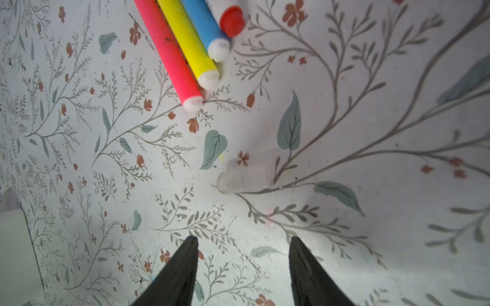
Q: How far sideways, vertically and forward or back is the translucent pen cap at <244, 177> from the tool tip? Measure in centimeters.
A: 0.2 centimeters to the right, 1.5 centimeters up and 3.9 centimeters forward.
